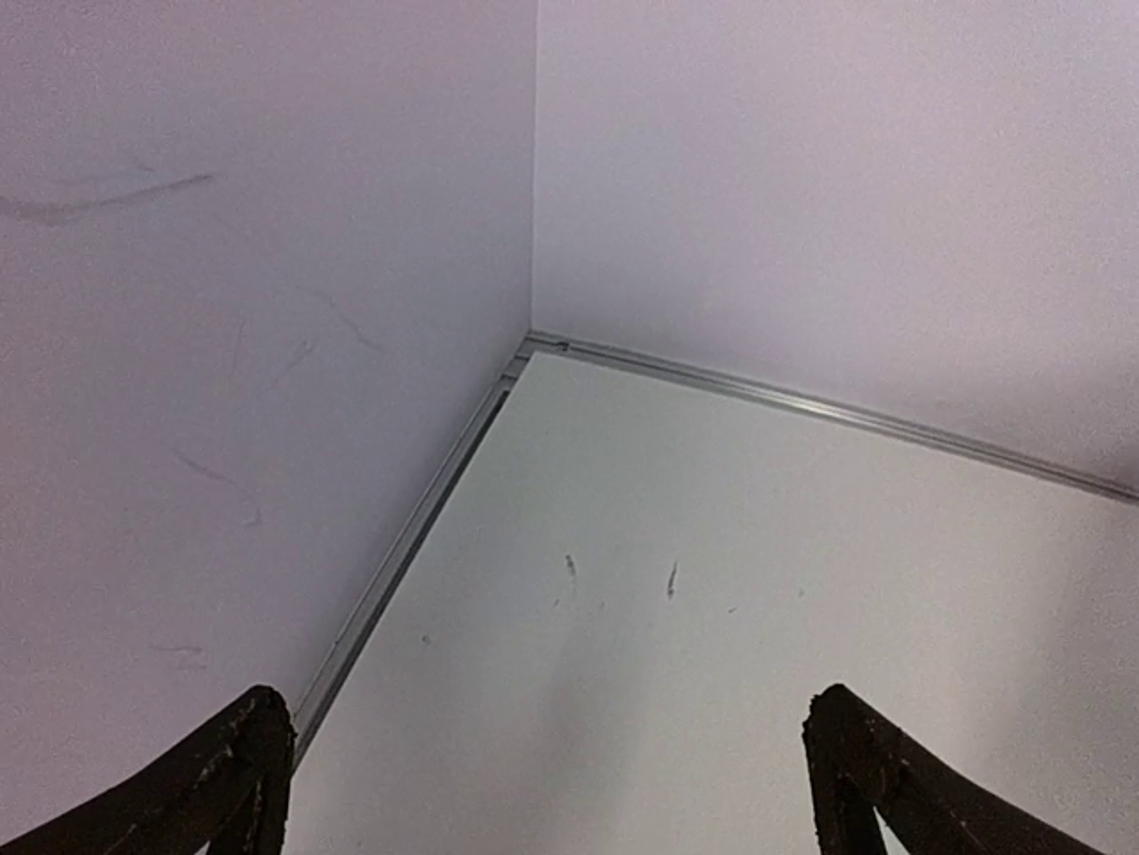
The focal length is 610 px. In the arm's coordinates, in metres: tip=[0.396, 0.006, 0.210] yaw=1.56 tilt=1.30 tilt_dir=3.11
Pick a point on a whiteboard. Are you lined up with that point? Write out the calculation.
Whiteboard: at (659, 561)
Spot straight below the gripper: below the image
Offset right in the image ≈ 0.081 m
Offset up in the image ≈ 0.190 m
Image right, in the arm's axes = (cos(yaw), sin(yaw)) = (cos(1.56), sin(1.56)) = (0.011, 1.000)
Image up, in the arm's axes = (-sin(yaw), cos(yaw)) = (-1.000, 0.011)
Move = offset right × image right + offset up × image up = 0.081 × (0.011, 1.000) + 0.190 × (-1.000, 0.011) = (-0.189, 0.083) m
Goal = tip + move = (0.396, 0.006) + (-0.189, 0.083) = (0.207, 0.089) m
Distance to move = √((-0.189)² + 0.083²) = 0.206 m
Lined up (within 0.02 m)? 0.206 ≥ 0.02, so no
